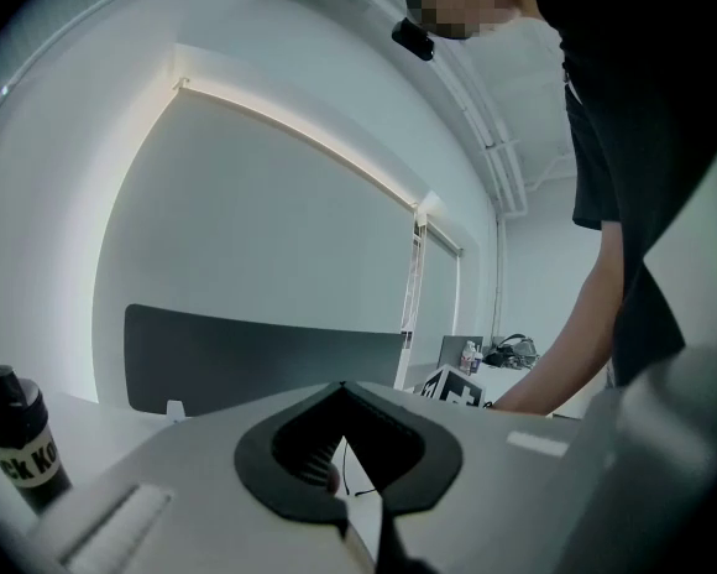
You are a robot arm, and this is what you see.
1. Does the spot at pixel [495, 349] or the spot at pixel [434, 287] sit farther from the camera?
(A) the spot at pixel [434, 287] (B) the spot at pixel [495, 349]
B
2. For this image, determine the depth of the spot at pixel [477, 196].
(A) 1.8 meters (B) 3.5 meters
A
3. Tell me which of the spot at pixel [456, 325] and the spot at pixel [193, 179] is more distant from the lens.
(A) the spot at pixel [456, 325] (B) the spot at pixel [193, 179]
A
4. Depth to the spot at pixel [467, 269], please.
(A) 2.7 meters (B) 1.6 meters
B
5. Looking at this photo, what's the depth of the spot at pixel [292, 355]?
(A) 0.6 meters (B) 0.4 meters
B
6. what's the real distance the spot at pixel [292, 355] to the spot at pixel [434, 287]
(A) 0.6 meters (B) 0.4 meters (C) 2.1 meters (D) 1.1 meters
D
